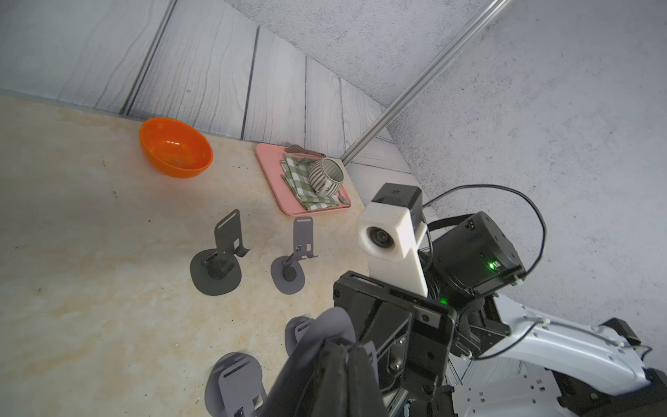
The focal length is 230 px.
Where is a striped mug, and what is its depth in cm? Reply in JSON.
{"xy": [325, 176], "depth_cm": 65.7}
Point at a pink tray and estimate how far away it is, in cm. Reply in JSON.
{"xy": [269, 152], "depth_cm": 65.9}
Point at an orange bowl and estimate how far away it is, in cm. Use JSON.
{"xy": [177, 148], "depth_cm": 45.0}
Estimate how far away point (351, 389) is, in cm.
6.9
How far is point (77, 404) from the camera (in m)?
0.252
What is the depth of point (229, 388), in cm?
33.6
